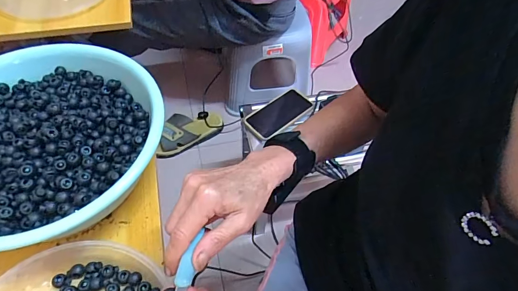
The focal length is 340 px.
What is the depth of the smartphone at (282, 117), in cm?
80.8
